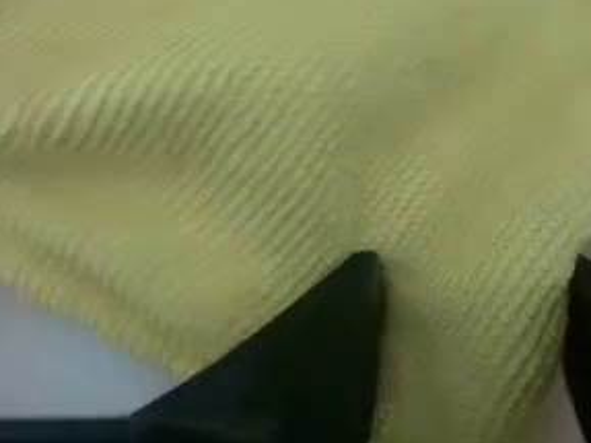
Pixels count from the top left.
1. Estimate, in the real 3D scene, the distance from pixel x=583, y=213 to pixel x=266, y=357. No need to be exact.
about 5 cm
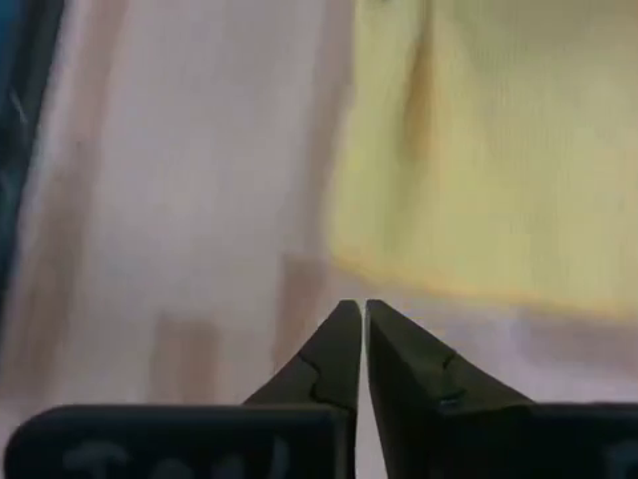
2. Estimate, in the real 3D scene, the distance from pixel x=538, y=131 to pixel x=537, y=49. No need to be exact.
about 3 cm
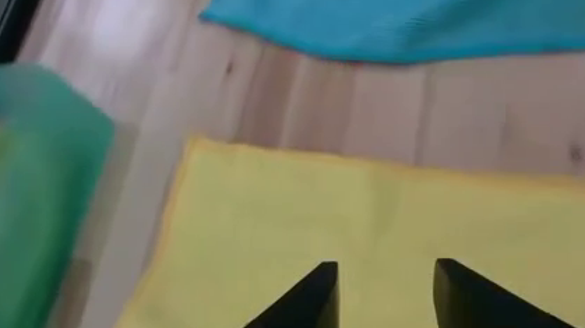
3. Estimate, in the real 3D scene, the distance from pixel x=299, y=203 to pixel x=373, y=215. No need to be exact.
about 5 cm
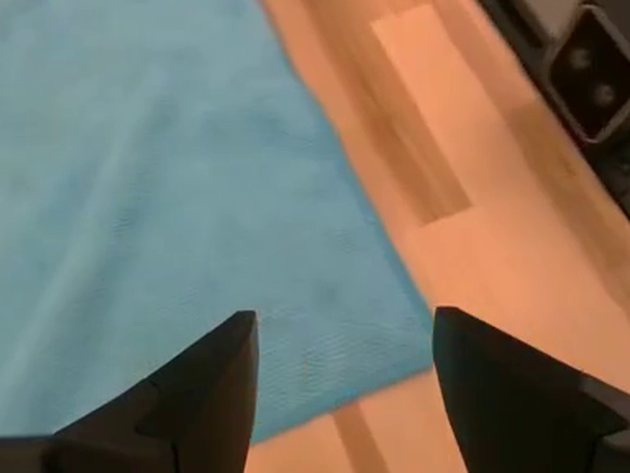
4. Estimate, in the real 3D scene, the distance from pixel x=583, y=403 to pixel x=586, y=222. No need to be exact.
about 18 cm
